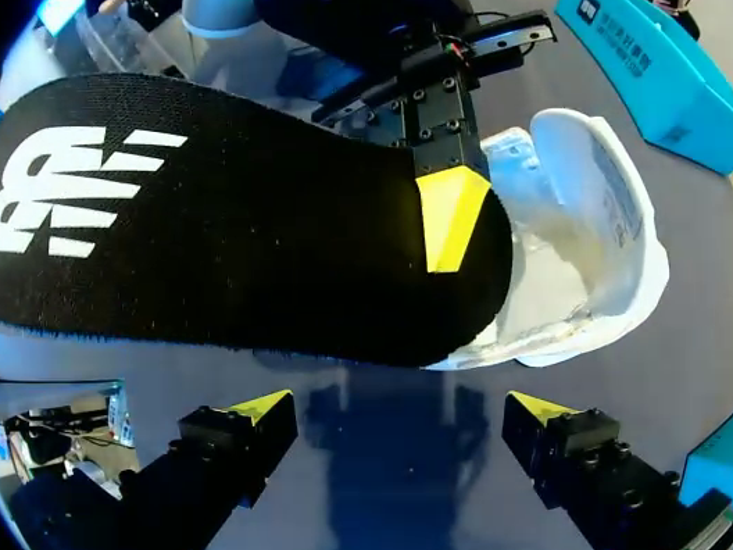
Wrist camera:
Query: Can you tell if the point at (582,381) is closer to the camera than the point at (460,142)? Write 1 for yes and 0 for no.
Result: 0
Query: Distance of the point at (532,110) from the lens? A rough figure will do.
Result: 239 mm, roughly.
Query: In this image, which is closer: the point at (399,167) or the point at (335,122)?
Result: Looks like the point at (399,167).
